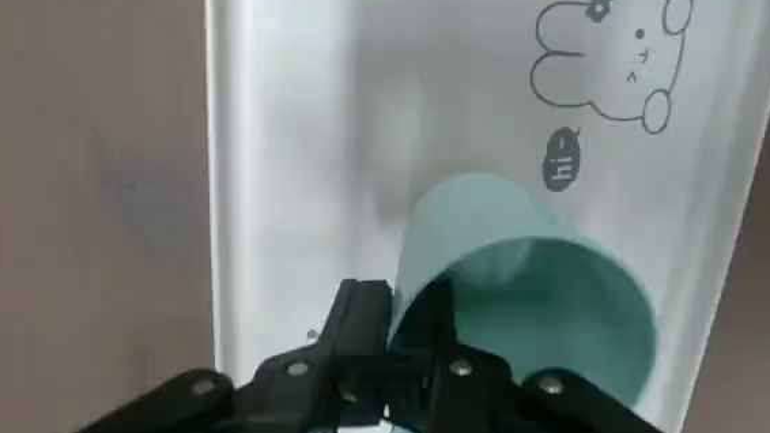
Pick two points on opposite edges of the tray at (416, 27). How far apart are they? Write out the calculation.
Physical span ≈ 22.5 cm
Edge pixels: (210, 110), (751, 176)
Apparent span = sqrt((751 - 210)^2 + (176 - 110)^2) = 545 px
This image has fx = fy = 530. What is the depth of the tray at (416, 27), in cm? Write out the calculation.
Depth = focal length * physical span / apparent span = 530 * 22.5 / 545 = 21.9 cm
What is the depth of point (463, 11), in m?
0.201
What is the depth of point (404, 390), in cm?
11.2
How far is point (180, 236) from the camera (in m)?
0.218
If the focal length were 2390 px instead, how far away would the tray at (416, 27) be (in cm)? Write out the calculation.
Depth = focal length * physical span / apparent span = 2390 * 22.5 / 545 = 98.7 cm
